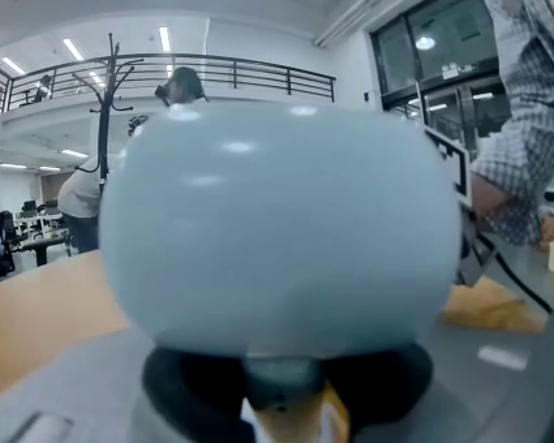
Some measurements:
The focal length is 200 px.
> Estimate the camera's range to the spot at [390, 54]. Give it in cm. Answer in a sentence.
From the viewpoint of this photo, the spot at [390, 54] is 286.5 cm away.
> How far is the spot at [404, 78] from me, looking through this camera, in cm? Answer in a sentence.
In this image, the depth of the spot at [404, 78] is roughly 281.1 cm.
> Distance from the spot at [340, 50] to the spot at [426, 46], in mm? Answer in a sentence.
Going straight from the spot at [426, 46] to the spot at [340, 50] covers 1991 mm.
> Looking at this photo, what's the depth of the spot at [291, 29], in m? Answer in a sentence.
Measured from the camera, the spot at [291, 29] is 3.237 m away.
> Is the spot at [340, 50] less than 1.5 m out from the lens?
No
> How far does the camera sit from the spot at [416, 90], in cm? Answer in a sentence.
The spot at [416, 90] appears at a camera distance of 258.2 cm.
